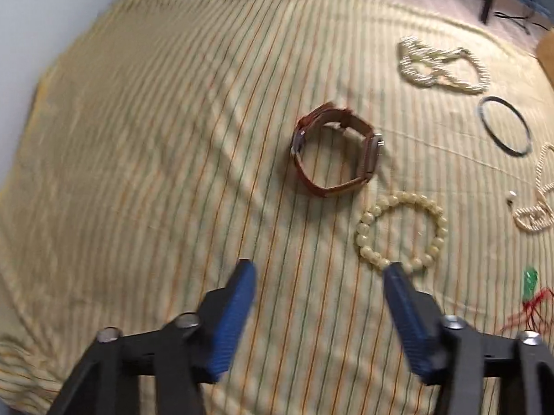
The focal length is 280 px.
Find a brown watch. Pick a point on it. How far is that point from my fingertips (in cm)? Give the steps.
Where the fingertips would meet: pixel (315, 269), depth ~ 13.1 cm
Brown watch: pixel (324, 114), depth ~ 18.3 cm
Forward = object depth - fingertip depth = 18.3 - 13.1 = 5.2 cm
Right of the fingertips ~ 0.6 cm
Down from the fingertips ~ -8.9 cm
Distance = sqrt(forward**2 + right**2 + down**2) = sqrt(5.2**2 + 0.6**2 + (-8.9)**2) = 10.3 cm
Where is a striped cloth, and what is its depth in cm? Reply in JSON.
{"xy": [152, 172], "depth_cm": 17.3}
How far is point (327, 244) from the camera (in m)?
0.172
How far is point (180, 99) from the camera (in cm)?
19.4
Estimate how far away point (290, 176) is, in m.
0.184
